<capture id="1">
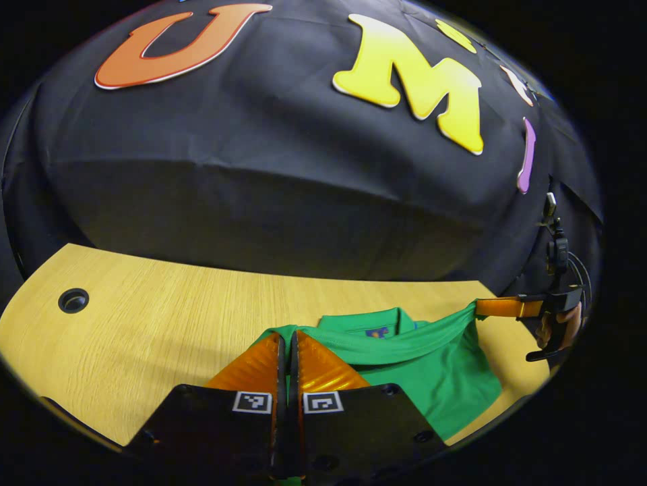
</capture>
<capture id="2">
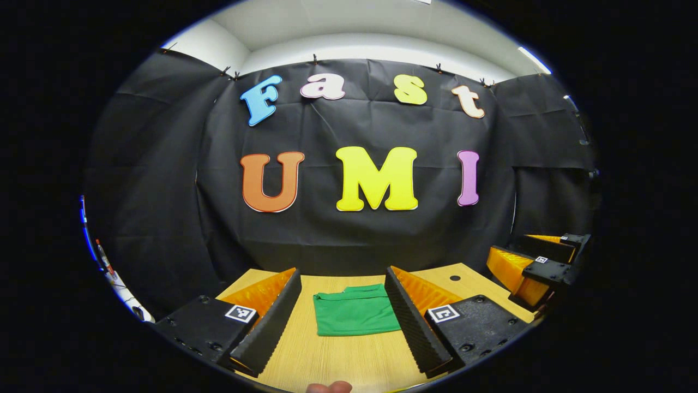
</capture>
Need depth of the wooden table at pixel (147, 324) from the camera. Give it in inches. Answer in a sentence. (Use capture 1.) The wooden table at pixel (147, 324) sits 6.1 inches from the camera.
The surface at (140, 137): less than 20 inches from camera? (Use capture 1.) yes
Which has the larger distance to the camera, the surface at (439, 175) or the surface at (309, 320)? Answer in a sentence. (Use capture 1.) Out of the surface at (439, 175) and the surface at (309, 320), the one further from the camera is the surface at (439, 175).
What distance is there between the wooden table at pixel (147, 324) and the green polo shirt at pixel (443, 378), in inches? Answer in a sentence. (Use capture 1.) Going straight from the wooden table at pixel (147, 324) to the green polo shirt at pixel (443, 378) covers 14.1 inches.
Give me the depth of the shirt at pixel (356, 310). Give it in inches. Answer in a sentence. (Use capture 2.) The shirt at pixel (356, 310) appears at a camera distance of 17.2 inches.
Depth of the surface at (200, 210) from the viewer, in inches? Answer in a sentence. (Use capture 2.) The distance from the camera to the surface at (200, 210) is 25.0 inches.
